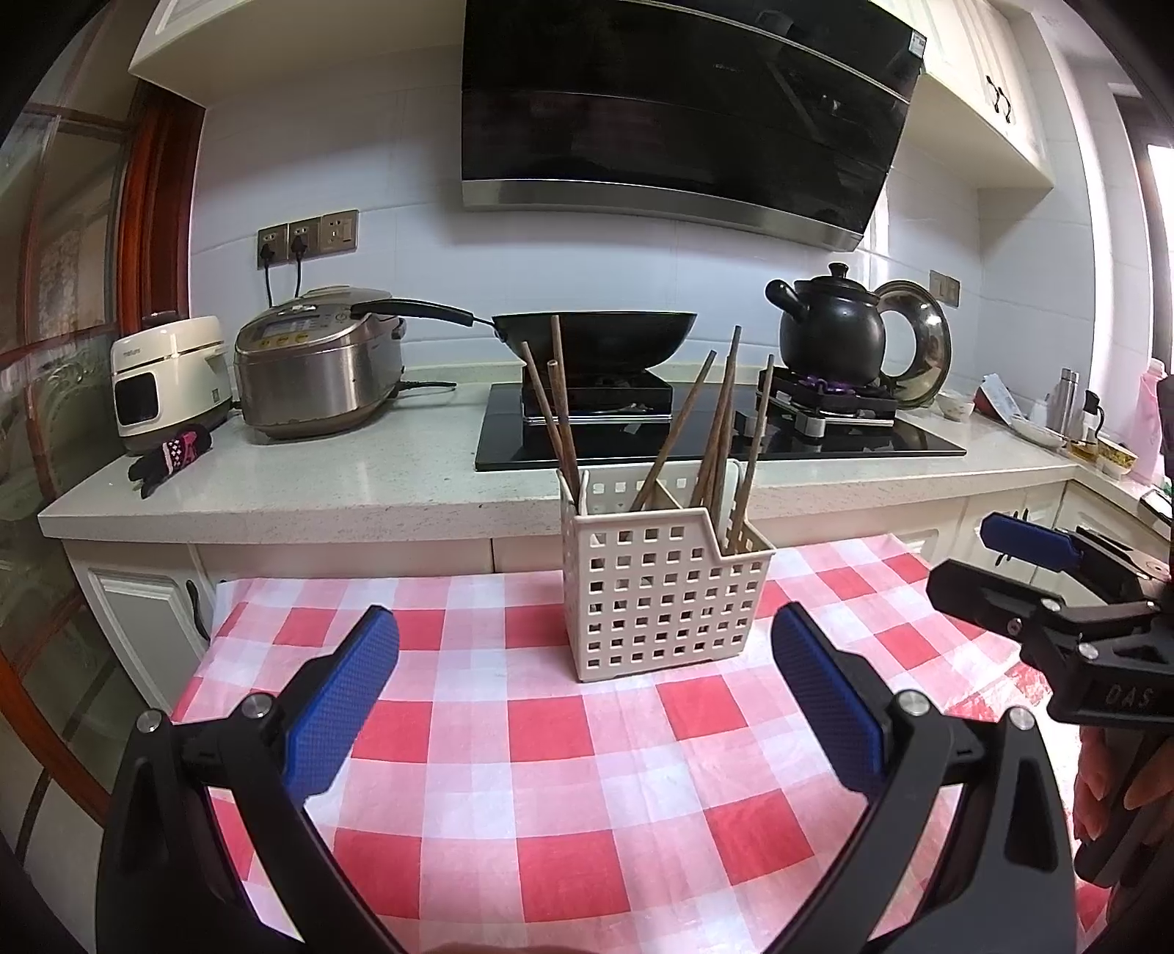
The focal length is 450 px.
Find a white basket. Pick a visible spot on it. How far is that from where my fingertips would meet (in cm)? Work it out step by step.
Where the fingertips would meet: pixel (584, 601), depth ≈ 13.1 cm
White basket: pixel (654, 594), depth ≈ 29.7 cm
Forward = object depth − fingertip depth = 29.7 − 13.1 = 16.6 cm
Right of the fingertips ≈ 4.7 cm
Down from the fingertips ≈ 4.0 cm
Total distance = √(forward² + right² + down²) = √(16.6² + 4.7² + 4.0²) = 17.7 cm
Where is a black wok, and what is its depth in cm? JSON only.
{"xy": [601, 343], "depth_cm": 57.0}
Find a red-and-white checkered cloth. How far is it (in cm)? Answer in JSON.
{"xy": [507, 803], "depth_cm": 22.2}
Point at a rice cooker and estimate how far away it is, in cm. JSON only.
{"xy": [320, 362], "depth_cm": 52.3}
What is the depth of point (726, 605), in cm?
32.1
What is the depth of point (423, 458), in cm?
50.1
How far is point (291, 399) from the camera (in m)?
0.53
